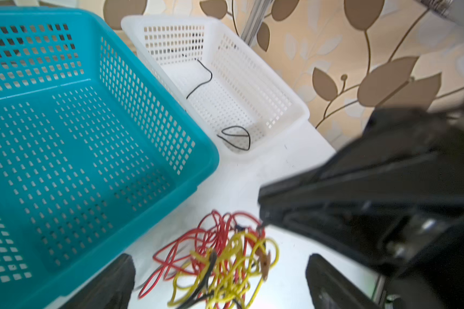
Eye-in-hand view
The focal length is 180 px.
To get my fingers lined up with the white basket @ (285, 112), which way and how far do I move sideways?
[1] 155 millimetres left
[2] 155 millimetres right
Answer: 2
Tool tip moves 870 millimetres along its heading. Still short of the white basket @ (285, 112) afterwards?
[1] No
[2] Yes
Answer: 1
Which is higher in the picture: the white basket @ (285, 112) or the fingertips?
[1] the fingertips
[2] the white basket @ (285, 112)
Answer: 2
